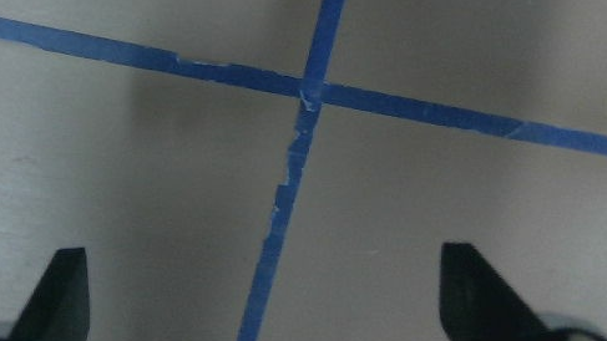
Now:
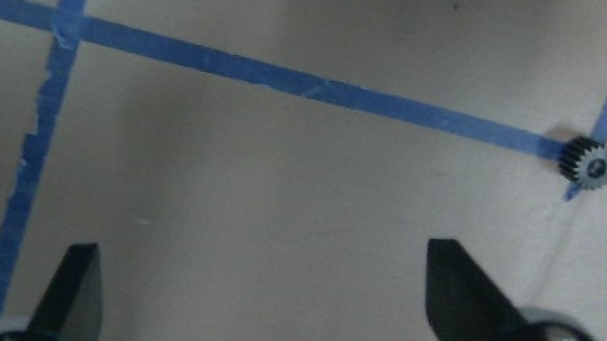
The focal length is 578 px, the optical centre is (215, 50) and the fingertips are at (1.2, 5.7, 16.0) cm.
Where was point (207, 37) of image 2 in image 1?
[425, 93]
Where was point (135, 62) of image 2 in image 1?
[366, 119]
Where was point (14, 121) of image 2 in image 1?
[269, 174]
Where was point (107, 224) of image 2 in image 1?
[344, 256]
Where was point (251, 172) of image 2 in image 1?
[463, 205]
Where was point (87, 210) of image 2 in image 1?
[328, 246]
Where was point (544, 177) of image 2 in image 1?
out of view
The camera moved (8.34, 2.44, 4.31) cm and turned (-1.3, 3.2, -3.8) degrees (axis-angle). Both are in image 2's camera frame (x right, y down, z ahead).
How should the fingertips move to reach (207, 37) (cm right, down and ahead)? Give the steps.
In image 1: (425, 93)
Lens distortion: small
With the camera's turn undone = (425, 93) rotated by (1.3, -3.2, 3.8) degrees = (386, 92)
Disparity in x = 386 − 207 = 179 px
Pixels from centre = 386 − 215 = 171 px
Depth = (focal length × move right − pixels from centre × move ahead) / disparity = (578 × 8.34 − 171 × 4.31) / 179 = (4820.52 − 737.01) / 179 = 4083.51 / 179 = 22.8 cm
Right of the camera = (x − centre x) × depth / focal length = (207 − 215) × 22.8 / 578 = -0.3 cm
Down from the camera = (y − centre y) × depth / focal length = (37 − 50) × 22.8 / 578 = -0.5 cm
From the fingertips = (right, down, depth) − fingertips = (-0.3, -0.5, 22.8) − (1.2, 5.7, 16.0) = (-1.5, -6.2, 6.8) cm
Is that point where the fingertips would close? no
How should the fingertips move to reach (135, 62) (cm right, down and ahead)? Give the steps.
In image 1: (366, 119)
Lens distortion: small
With the camera's turn undone = (366, 119) rotated by (1.3, -3.2, 3.8) degrees = (327, 114)
Disparity in x = 327 − 135 = 192 px
Pixels from centre = 327 − 215 = 112 px
Depth = (focal length × move right − pixels from centre × move ahead) / disparity = (578 × 8.34 − 112 × 4.31) / 192 = (4820.52 − 482.72) / 192 = 4337.8 / 192 = 22.6 cm
Right of the camera = (x − centre x) × depth / focal length = (135 − 215) × 22.6 / 578 = -3.1 cm
Down from the camera = (y − centre y) × depth / focal length = (62 − 50) × 22.6 / 578 = 0.5 cm
From the fingertips = (right, down, depth) − fingertips = (-3.1, 0.5, 22.6) − (1.2, 5.7, 16.0) = (-4.3, -5.2, 6.6) cm
Is that point where the fingertips would close? no
